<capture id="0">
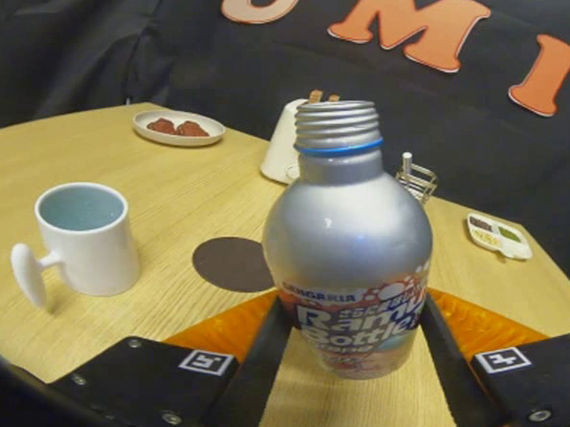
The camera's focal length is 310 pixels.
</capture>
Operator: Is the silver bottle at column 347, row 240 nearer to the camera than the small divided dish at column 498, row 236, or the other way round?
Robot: The silver bottle
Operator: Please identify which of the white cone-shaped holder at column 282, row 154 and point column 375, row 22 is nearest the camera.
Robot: The white cone-shaped holder at column 282, row 154
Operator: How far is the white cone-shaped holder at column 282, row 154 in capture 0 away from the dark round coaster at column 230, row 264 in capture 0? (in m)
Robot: ~0.287 m
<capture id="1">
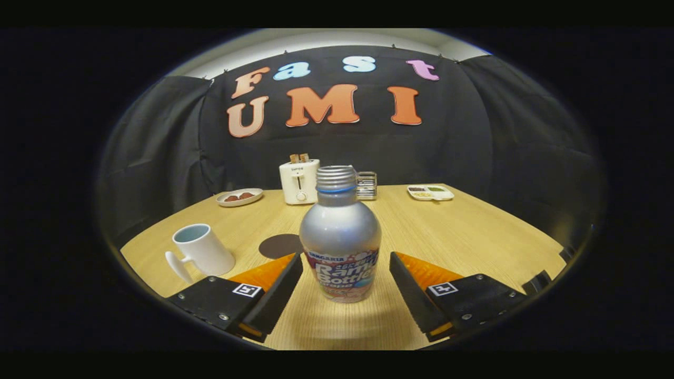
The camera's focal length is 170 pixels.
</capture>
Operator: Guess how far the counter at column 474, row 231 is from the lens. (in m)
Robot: ~0.297 m
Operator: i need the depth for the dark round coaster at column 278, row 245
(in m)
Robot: ~0.313 m
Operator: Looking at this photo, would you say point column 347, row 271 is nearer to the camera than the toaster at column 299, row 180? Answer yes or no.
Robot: Yes
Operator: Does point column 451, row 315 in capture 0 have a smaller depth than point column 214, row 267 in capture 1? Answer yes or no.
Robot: Yes
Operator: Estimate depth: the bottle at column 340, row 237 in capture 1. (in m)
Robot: ~0.116 m
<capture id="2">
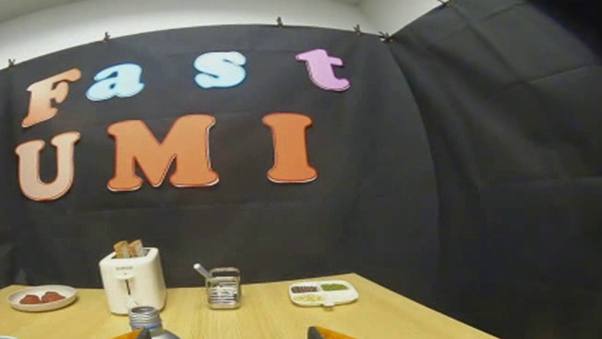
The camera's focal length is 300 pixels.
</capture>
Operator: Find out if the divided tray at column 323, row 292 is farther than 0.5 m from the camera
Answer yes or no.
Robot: Yes
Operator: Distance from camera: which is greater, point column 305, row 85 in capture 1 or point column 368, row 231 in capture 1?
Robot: Point column 305, row 85 in capture 1
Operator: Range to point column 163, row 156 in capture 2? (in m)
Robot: ~0.877 m
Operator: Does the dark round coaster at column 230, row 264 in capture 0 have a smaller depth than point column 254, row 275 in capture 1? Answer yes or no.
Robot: No
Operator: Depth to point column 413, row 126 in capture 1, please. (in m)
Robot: ~0.755 m
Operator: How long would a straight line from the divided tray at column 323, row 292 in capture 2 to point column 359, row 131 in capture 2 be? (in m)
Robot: ~0.653 m
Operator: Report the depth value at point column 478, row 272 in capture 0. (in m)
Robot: ~0.445 m
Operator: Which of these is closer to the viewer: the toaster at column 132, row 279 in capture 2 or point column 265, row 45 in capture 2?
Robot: The toaster at column 132, row 279 in capture 2
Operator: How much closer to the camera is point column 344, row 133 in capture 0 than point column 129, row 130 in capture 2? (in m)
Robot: 0.774 m
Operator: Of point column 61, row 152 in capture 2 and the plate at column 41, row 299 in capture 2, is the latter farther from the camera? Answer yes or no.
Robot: No
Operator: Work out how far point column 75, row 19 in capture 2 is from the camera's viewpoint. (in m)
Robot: ~1.016 m
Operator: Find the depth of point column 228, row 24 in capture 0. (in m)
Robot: ~0.770 m
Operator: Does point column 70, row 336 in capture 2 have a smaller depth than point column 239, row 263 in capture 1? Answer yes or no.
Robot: No
